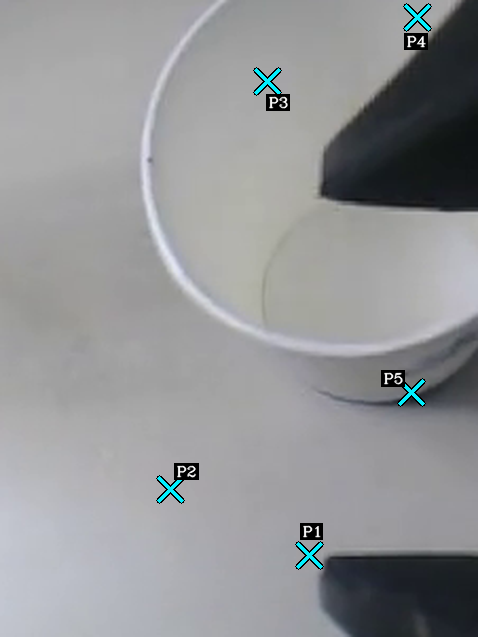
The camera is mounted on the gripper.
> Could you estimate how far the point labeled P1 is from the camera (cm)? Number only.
24.4
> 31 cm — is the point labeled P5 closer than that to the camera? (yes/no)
Yes
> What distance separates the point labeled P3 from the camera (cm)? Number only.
21.3
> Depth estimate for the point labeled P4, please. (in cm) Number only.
19.9
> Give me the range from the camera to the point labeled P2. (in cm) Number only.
25.5
